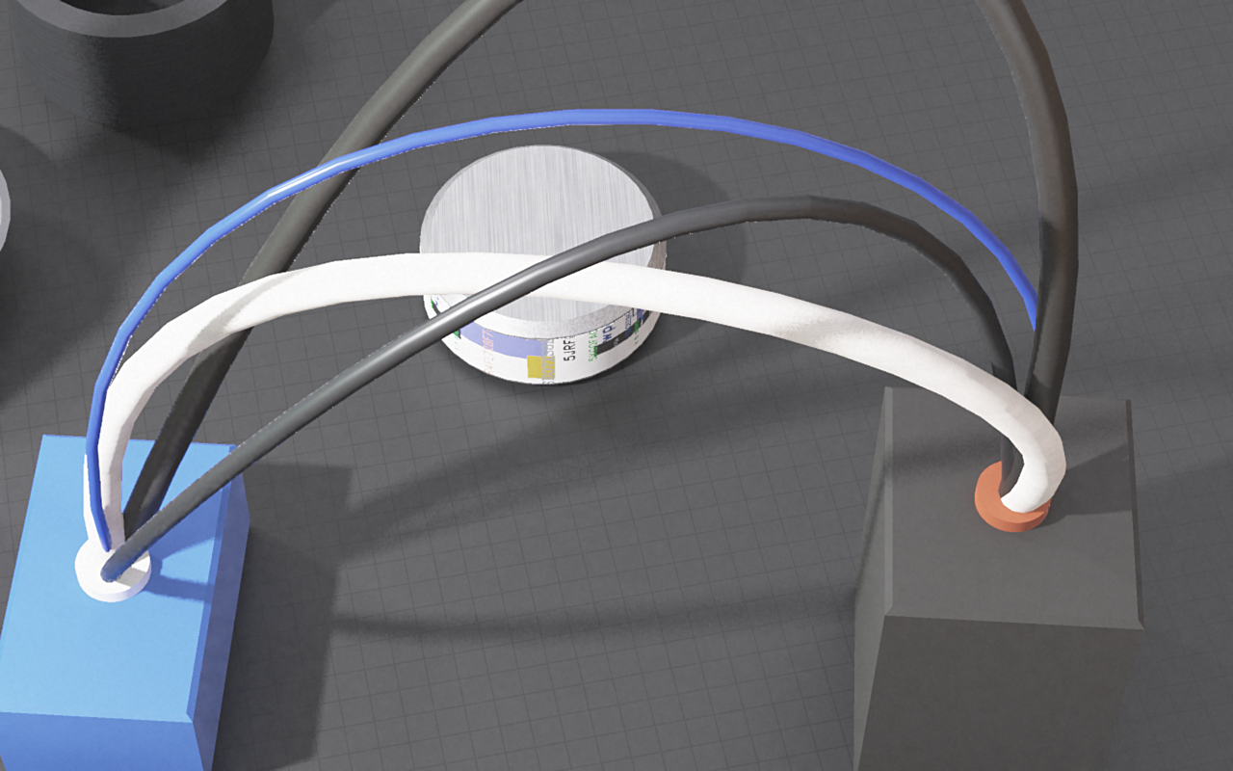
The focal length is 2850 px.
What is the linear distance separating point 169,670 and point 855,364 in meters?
0.27

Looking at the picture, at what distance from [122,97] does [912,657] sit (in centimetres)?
38.9

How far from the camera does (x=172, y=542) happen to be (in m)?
0.89

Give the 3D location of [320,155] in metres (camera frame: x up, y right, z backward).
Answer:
(0.084, -0.109, -1.044)

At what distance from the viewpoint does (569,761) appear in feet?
2.96

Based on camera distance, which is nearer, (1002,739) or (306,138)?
(1002,739)

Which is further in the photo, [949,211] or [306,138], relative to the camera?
[306,138]

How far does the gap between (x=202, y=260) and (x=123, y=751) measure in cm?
21.2

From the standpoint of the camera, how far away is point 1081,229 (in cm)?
102.9

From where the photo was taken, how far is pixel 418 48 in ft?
2.47

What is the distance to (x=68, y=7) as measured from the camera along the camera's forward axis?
102.1 centimetres

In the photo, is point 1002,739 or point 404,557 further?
point 404,557

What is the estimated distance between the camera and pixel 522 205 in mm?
987

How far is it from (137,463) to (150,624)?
0.197 feet

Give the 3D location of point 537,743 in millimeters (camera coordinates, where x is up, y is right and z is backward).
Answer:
(-114, -25, -905)

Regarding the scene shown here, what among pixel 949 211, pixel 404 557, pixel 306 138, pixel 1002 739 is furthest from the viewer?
pixel 306 138

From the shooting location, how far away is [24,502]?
3.134 feet

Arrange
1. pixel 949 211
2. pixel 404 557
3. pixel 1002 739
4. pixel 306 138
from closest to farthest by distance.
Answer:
1. pixel 949 211
2. pixel 1002 739
3. pixel 404 557
4. pixel 306 138

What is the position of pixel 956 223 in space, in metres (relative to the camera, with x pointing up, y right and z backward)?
(0.059, 0.123, -1.030)

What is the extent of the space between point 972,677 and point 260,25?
39.4 cm

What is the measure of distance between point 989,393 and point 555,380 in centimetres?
25.3

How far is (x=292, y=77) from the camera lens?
1.07 metres

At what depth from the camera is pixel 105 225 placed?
3.360ft
